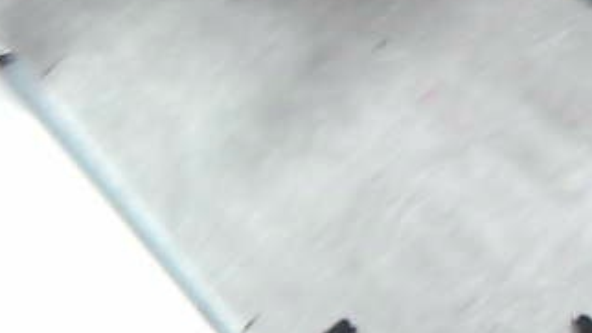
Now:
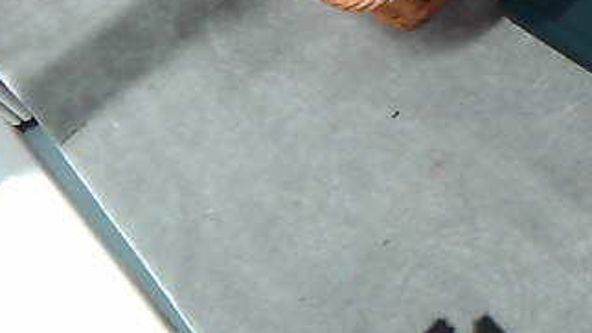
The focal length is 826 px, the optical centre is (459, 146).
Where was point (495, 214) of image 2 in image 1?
[487, 147]
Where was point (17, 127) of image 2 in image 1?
out of view
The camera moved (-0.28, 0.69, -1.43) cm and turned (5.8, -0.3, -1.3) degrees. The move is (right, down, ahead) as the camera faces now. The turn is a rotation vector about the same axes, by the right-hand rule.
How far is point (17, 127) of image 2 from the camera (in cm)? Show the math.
Same point in image 1: out of view, so can't triangulate
Depth by eye: about 54.0 cm
